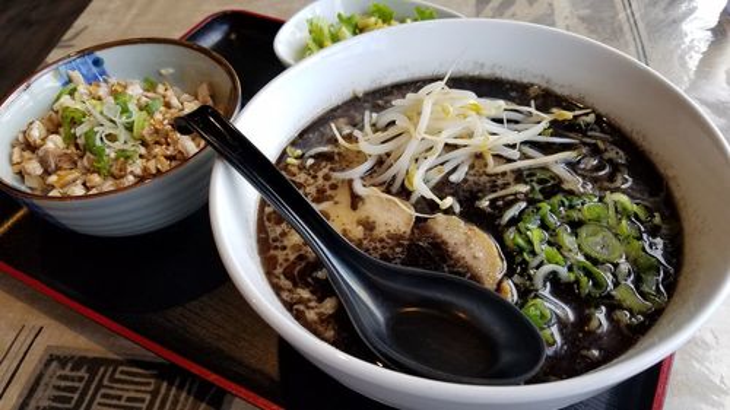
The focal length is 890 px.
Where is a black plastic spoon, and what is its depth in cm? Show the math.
Pixel: (394, 292)
Endpoints: (175, 120), (520, 383)
Size in the image = √((520 − 175)² + (383 − 120)²) = 434 px
Real size ≈ 16.1 cm
Depth = focal length × real size ÷ size in the image = 890 × 16.1 ÷ 434 = 33.0 cm
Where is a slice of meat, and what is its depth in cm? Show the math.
Pixel: (467, 248)
Endpoints: (431, 218), (501, 276)
Size in the image = √((501 − 431)² + (276 − 218)²) = 91 px
Real size ≈ 3.6 cm
Depth = focal length × real size ÷ size in the image = 890 × 3.6 ÷ 91 = 35.2 cm
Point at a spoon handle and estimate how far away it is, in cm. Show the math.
Pixel: (264, 178)
Endpoints: (194, 110), (340, 248)
Size in the image = √((340 − 194)² + (248 − 110)²) = 201 px
Real size ≈ 7.9 cm
Depth = focal length × real size ÷ size in the image = 890 × 7.9 ÷ 201 = 35.0 cm
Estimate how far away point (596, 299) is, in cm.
33.5
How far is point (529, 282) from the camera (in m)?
0.340
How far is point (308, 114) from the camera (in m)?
0.407
